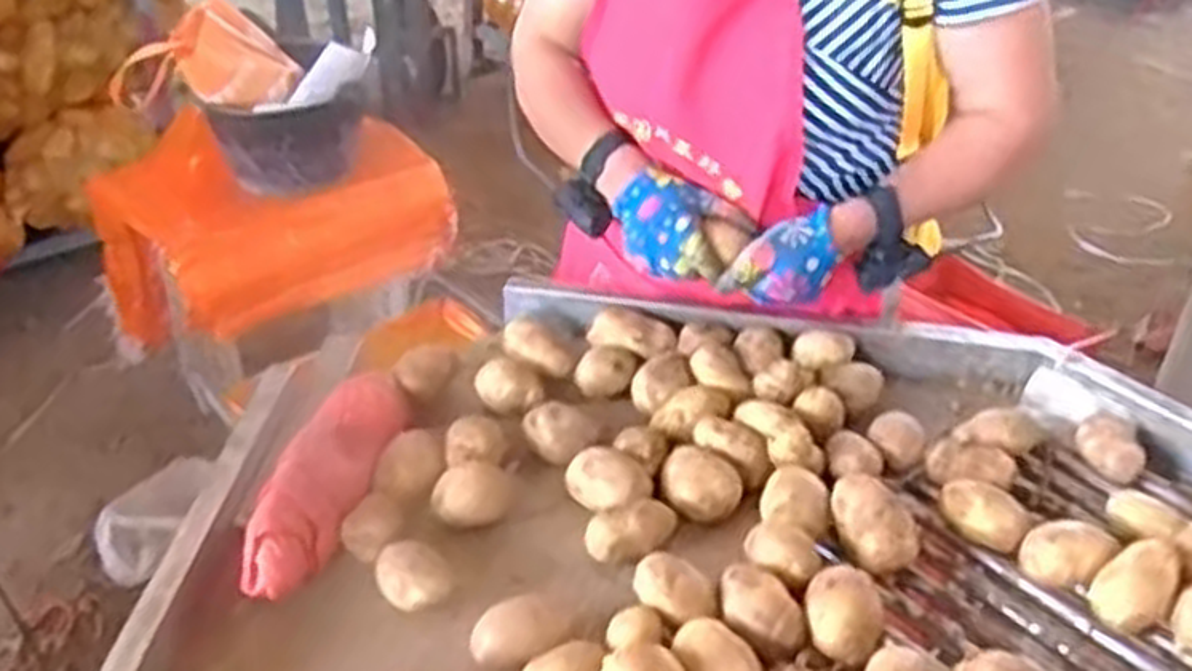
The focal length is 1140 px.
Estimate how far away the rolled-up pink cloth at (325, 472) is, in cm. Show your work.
Endpoints: (384, 372), (252, 597)
Real span: about 22.7 cm
Span in the image = sqrt((384 - 252)^2 + (597 - 372)^2) = 261 px
Depth = focal length * real span / span in the image = 1140 * 22.7 / 261 = 99.1 cm
